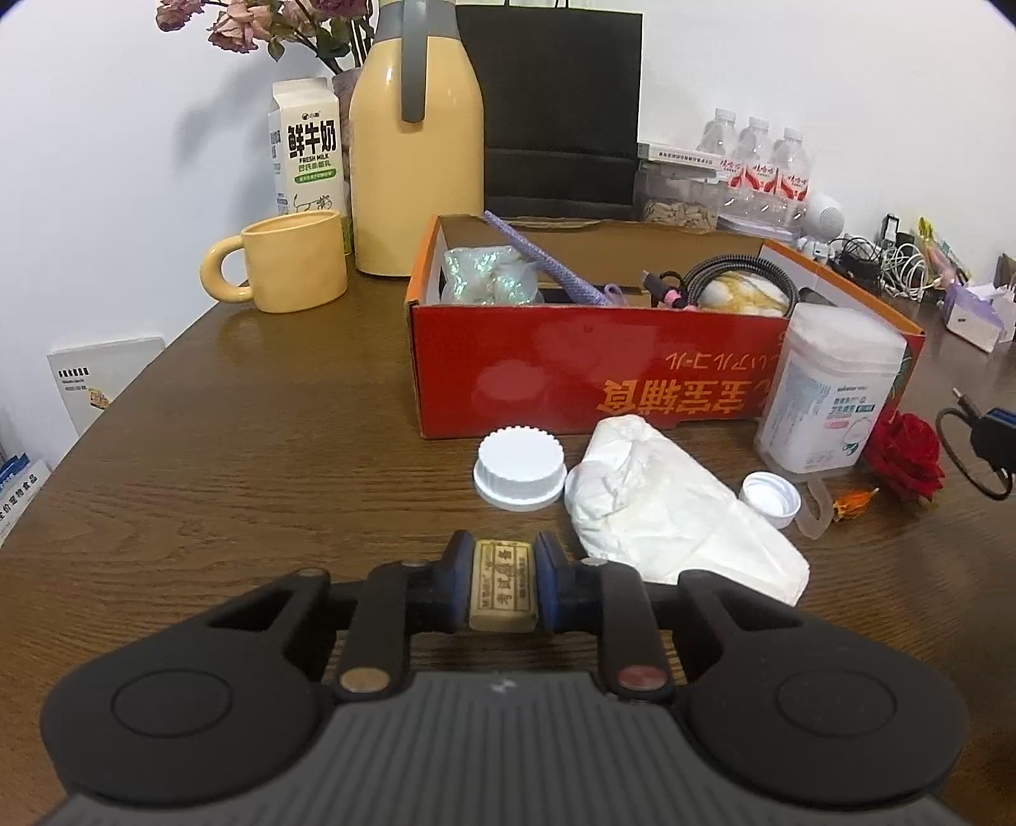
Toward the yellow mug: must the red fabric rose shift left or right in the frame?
left
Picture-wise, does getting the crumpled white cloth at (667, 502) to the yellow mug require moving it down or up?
up
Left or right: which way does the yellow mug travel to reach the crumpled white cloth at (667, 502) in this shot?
right
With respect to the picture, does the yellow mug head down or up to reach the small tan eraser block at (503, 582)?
down
